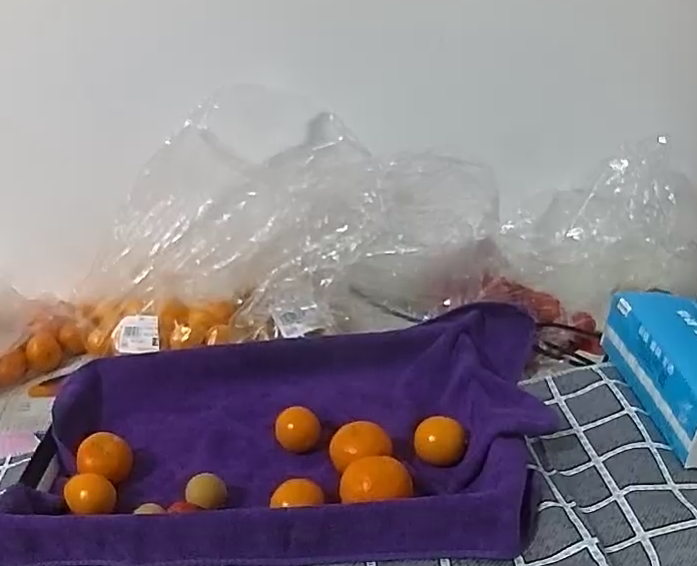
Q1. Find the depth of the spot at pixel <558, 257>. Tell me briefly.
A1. Roughly 56.8cm.

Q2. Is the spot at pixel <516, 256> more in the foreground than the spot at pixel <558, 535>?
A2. No

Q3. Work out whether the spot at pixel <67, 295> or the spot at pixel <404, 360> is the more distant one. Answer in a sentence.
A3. I think the spot at pixel <67, 295>.

